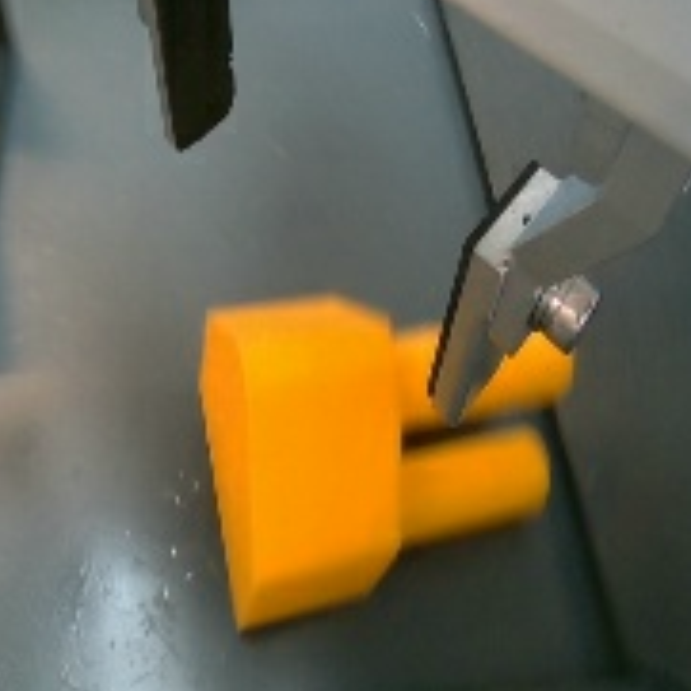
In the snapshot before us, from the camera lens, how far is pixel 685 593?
0.575 feet

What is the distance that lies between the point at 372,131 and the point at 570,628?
0.560ft

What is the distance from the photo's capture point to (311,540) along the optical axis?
0.478 feet

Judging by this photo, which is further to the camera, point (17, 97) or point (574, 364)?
point (17, 97)

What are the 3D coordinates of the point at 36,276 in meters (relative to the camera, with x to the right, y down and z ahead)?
(-0.115, -0.019, 0.211)

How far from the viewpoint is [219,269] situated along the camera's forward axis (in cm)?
22.6

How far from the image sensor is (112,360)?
0.663ft

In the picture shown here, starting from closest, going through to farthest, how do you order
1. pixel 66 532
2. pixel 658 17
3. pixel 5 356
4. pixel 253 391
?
pixel 658 17 → pixel 253 391 → pixel 66 532 → pixel 5 356

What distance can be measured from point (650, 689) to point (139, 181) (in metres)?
0.219

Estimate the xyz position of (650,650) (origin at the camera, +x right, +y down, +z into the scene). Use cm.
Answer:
(8.6, 6.5, 17.7)

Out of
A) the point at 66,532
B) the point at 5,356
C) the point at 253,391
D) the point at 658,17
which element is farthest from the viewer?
the point at 5,356

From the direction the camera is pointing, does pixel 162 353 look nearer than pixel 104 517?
No

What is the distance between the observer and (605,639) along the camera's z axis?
19.1 centimetres

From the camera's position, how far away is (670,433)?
0.619 ft

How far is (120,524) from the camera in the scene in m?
0.179

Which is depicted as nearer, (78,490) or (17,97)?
(78,490)

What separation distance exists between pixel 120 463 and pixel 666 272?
0.183 metres

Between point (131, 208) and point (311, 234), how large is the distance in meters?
0.073

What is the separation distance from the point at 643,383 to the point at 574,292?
9.8 cm

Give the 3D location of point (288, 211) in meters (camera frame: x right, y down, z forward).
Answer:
(-0.024, -0.041, 0.244)

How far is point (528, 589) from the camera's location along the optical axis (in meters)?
0.194

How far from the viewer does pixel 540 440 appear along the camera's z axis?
0.217 metres

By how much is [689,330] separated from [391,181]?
120mm
